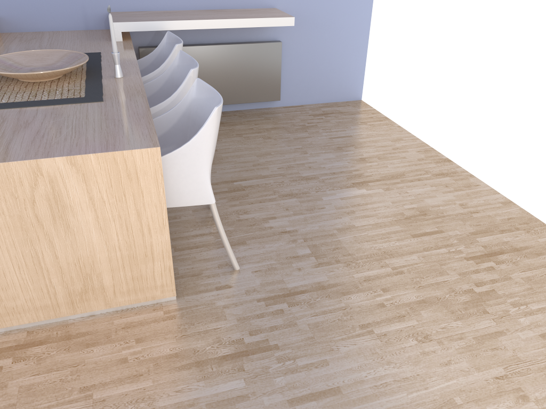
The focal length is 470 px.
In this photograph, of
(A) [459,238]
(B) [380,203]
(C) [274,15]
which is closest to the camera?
(A) [459,238]

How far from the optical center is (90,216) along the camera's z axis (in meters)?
1.74

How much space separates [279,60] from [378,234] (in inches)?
82.1

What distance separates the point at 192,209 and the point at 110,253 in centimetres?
90

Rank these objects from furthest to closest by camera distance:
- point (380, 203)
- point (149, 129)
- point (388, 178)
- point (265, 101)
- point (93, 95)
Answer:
point (265, 101) > point (388, 178) > point (380, 203) > point (93, 95) > point (149, 129)

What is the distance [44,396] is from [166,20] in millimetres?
2524

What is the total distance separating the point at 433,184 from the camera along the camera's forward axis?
3.04 metres

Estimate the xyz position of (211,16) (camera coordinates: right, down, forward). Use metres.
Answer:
(-0.45, -1.37, 3.45)

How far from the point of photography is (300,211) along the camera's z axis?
8.91ft

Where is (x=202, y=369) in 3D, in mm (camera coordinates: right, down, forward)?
(-257, 606, 1732)

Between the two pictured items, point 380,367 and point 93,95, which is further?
point 93,95

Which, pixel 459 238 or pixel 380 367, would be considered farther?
pixel 459 238

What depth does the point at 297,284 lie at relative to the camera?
7.08 feet

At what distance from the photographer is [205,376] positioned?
1.71m

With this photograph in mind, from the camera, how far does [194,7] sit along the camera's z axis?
12.1 ft

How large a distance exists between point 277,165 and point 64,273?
5.65 ft

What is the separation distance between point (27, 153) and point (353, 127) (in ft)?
9.06

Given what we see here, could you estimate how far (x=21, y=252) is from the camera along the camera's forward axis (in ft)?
5.68

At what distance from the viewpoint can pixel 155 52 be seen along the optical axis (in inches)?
127

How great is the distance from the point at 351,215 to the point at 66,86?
1.63 metres

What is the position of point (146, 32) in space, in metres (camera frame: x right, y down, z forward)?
(-0.98, -1.34, 3.66)

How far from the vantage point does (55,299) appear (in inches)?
73.7

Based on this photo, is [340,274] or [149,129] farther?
[340,274]
